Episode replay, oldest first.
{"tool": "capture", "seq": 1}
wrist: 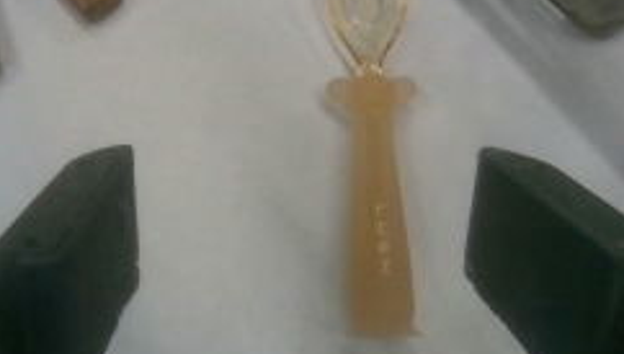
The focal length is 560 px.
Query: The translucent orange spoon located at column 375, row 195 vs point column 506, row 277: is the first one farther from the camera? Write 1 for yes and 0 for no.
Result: 1
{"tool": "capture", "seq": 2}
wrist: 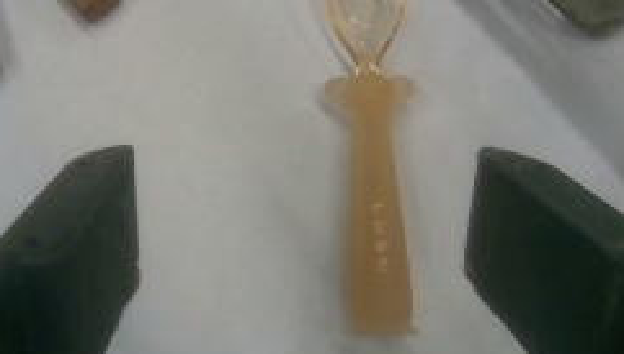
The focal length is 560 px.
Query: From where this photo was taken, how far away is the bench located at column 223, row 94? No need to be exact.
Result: ~18 cm
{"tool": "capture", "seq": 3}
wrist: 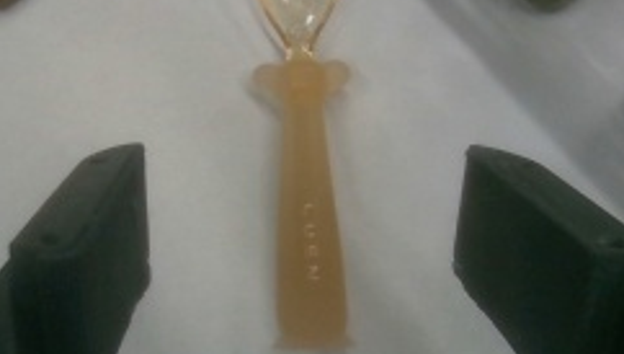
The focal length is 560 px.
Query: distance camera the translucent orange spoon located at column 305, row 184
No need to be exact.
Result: ~15 cm
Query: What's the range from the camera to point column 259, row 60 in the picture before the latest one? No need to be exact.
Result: ~19 cm
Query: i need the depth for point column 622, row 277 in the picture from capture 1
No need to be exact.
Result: ~7 cm
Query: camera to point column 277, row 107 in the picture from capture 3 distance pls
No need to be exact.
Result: ~17 cm
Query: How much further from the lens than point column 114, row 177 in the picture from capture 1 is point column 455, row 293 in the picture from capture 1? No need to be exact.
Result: ~9 cm
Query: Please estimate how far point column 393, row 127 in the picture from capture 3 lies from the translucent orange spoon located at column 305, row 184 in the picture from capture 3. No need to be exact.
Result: ~4 cm
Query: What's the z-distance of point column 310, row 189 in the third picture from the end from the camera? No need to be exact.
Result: ~18 cm
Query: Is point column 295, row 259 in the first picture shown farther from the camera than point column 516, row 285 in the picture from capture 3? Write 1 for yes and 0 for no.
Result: 1
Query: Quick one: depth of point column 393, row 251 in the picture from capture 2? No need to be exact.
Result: ~16 cm
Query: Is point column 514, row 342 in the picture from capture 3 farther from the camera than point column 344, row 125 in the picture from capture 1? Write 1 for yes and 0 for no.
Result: 0
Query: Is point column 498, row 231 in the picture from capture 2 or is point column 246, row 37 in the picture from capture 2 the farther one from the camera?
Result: point column 246, row 37 in the picture from capture 2
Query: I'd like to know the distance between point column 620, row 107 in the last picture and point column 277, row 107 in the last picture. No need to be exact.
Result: ~10 cm
